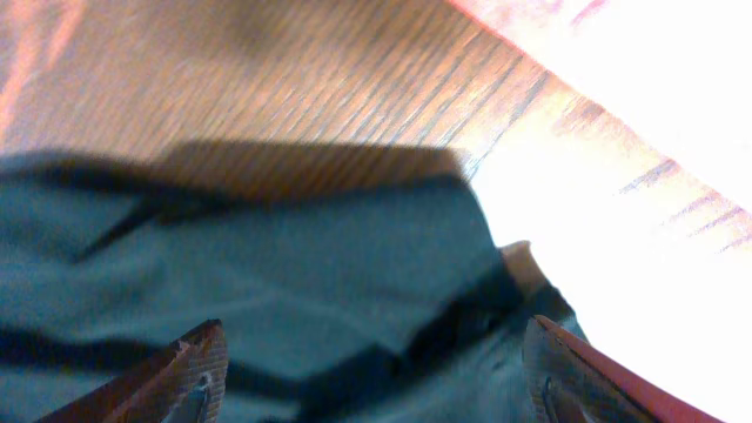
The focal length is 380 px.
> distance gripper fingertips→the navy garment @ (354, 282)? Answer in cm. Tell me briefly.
roughly 7.6 cm
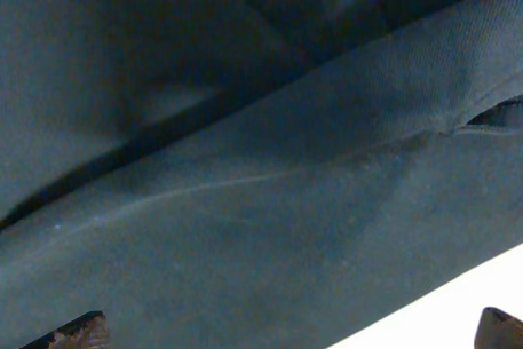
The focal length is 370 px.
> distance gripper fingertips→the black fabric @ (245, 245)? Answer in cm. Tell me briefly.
roughly 7.7 cm
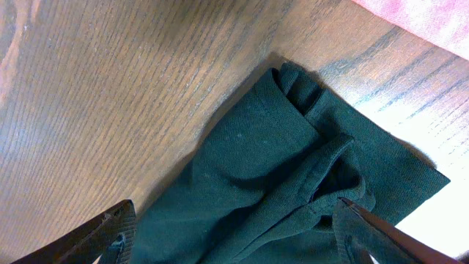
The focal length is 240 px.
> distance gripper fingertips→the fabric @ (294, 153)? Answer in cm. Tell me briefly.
roughly 7.7 cm
